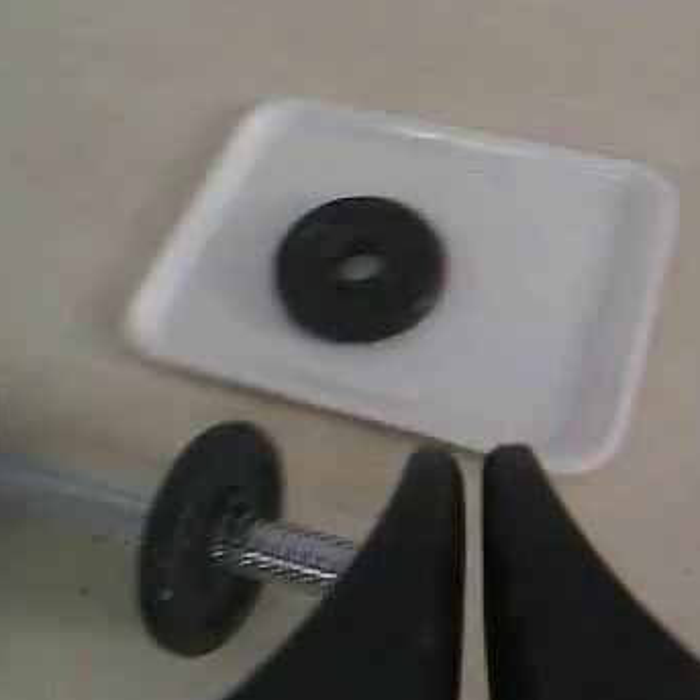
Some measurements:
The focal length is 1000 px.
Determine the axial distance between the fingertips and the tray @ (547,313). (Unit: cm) 37.0 centimetres
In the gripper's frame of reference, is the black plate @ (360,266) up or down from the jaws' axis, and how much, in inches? down: 4.9 inches
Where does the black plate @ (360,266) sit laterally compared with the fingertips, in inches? left: 2.4 inches
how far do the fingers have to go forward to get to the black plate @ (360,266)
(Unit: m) 0.401 metres
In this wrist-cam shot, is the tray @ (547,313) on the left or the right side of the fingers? right
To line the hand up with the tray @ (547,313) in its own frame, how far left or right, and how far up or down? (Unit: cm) right: 3.8 centimetres; down: 13.7 centimetres
